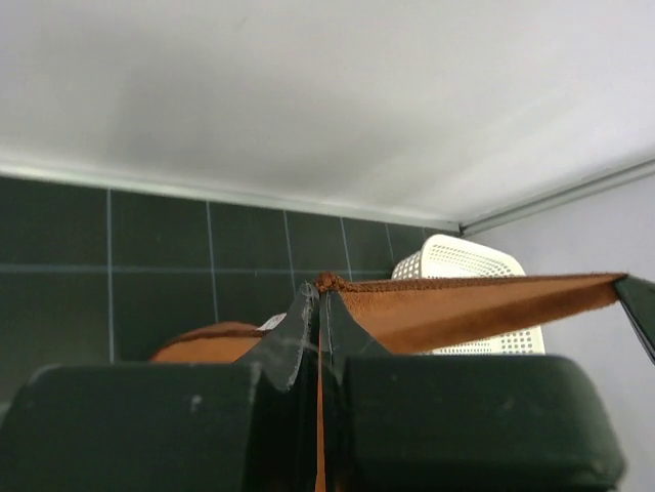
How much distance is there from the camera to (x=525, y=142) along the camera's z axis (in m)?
0.51

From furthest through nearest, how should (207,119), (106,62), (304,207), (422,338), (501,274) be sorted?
(501,274), (304,207), (207,119), (106,62), (422,338)

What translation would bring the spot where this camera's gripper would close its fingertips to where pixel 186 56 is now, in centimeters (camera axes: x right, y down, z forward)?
(-9.3, -14.8, 12.1)

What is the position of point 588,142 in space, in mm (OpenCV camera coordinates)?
(359, -145, 548)

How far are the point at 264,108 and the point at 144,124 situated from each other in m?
0.10

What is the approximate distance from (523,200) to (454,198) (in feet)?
0.62

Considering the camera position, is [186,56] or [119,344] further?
[119,344]

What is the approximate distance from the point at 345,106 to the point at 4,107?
0.26m

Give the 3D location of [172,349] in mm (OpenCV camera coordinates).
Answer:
(-150, 97, 386)

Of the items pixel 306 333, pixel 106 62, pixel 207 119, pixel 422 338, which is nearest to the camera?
pixel 306 333

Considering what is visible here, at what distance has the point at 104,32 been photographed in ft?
0.79

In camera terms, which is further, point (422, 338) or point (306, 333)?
point (422, 338)

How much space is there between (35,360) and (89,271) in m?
0.08

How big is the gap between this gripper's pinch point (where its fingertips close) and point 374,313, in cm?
3.6

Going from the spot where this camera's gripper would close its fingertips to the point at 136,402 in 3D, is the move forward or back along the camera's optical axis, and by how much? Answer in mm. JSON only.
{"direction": "back", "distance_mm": 117}

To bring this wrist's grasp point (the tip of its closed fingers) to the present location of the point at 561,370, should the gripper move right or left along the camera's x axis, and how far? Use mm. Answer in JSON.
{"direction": "right", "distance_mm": 23}

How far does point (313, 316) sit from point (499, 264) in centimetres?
71.9

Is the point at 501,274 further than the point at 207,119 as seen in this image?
Yes

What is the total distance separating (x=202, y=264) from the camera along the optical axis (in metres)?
0.44

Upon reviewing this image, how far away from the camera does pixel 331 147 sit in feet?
1.41

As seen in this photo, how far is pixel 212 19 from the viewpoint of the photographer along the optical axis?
24.5 centimetres

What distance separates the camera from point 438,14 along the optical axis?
0.899 ft

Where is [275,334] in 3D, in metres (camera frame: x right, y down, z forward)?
(-0.013, 0.021, 0.099)

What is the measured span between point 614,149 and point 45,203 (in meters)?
0.72

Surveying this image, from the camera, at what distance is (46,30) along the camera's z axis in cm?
23.2

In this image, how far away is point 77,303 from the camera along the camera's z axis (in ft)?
1.15

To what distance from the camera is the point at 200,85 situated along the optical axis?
30.1 cm
